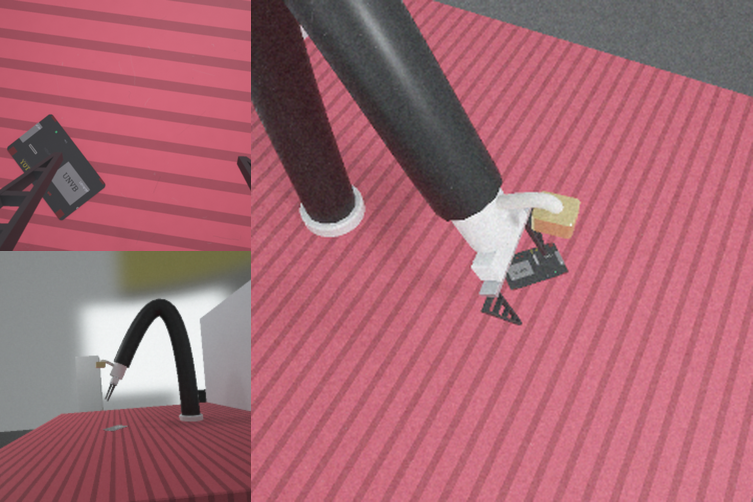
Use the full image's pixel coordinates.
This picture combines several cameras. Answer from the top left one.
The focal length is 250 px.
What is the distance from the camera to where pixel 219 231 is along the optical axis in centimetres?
22.2

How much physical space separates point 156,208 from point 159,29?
0.546 feet

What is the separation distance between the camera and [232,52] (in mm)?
225

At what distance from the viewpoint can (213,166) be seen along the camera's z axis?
22.4 centimetres

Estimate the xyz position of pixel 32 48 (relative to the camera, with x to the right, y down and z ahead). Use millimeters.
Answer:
(-88, -73, 242)

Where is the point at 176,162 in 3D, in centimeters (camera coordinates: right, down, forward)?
(4.7, 3.4, 22.7)

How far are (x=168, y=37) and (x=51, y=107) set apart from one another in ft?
0.420

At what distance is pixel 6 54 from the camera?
0.800ft

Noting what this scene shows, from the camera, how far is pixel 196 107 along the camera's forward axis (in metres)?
0.226

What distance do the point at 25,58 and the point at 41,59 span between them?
1.6 centimetres

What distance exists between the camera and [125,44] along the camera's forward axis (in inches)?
9.21

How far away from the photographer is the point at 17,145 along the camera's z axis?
9.43 inches

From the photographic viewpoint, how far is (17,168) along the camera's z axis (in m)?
0.240

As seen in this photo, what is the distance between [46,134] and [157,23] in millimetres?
147

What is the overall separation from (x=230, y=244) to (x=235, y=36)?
0.191 m

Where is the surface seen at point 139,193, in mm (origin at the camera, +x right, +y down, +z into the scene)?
(13, 63, 229)

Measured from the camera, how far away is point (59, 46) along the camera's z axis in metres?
0.239
